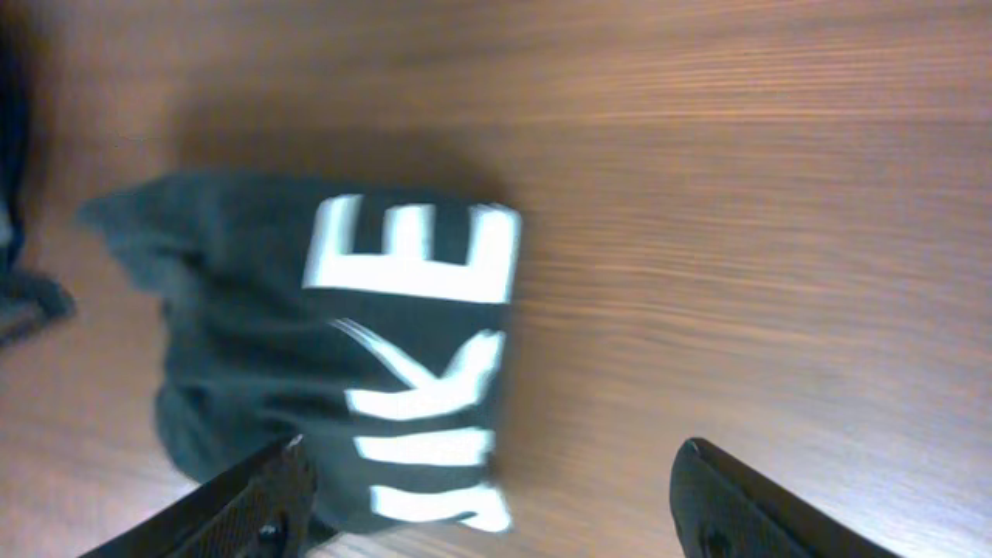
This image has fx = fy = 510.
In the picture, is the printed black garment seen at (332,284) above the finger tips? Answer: Yes.
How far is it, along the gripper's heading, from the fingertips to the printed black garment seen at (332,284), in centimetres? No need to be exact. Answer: 12 cm.
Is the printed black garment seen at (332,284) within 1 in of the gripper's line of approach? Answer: No.
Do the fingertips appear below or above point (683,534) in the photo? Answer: Above.
